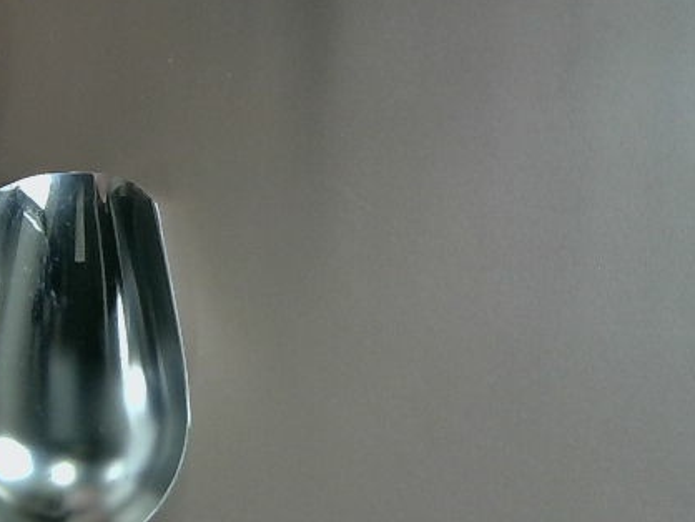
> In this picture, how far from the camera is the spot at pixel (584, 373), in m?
about 0.345m
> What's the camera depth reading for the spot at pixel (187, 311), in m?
about 0.320m
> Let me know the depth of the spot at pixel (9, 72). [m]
about 0.304m
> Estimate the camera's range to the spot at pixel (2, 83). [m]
about 0.304m
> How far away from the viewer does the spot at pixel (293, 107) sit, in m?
about 0.321m
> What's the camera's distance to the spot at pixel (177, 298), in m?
about 0.319m
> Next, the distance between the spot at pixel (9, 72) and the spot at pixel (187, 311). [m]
about 0.124m
